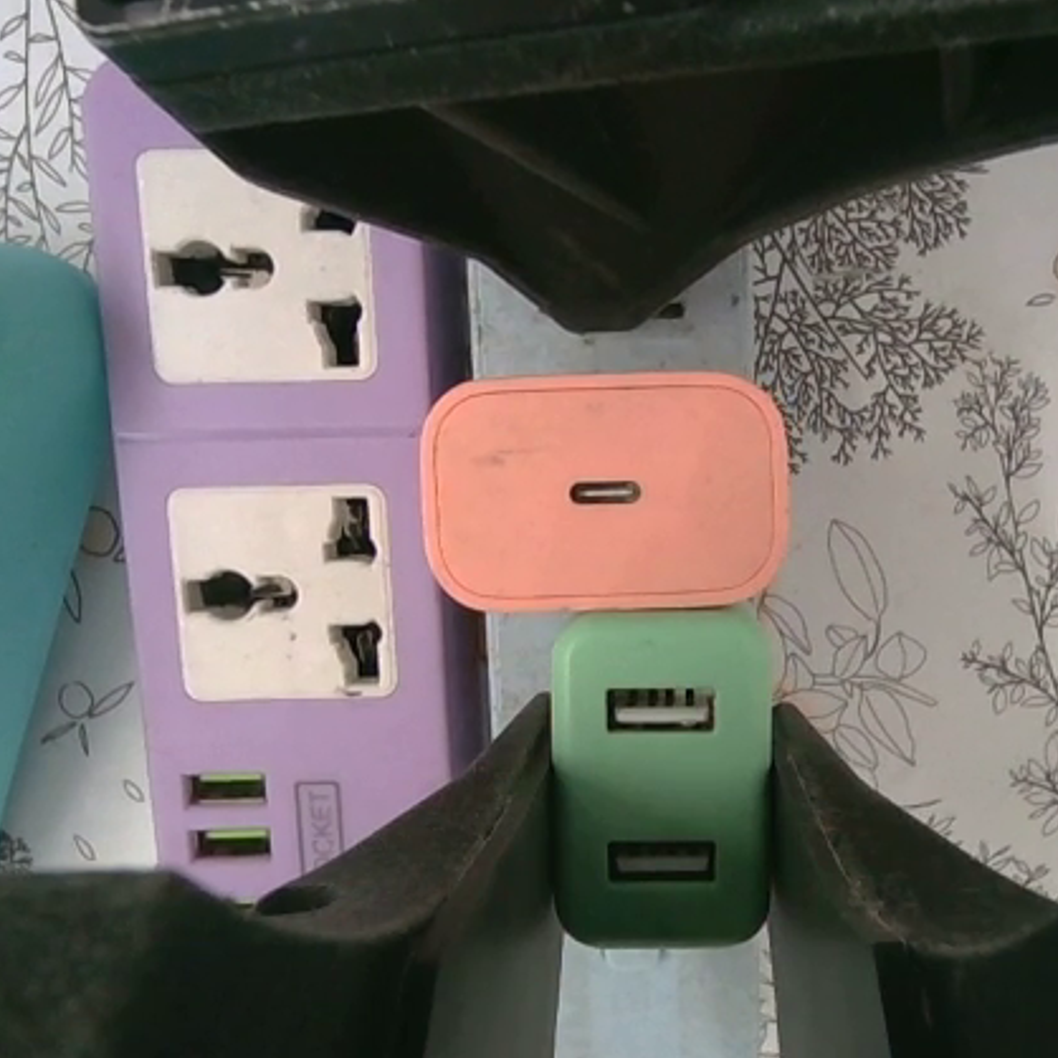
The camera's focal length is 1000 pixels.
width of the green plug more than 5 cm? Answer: no
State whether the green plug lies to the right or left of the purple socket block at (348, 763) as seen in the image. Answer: right
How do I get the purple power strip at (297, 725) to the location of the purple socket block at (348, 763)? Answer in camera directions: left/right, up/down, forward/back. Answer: right by 0.8 cm, down by 0.6 cm, forward by 0.1 cm
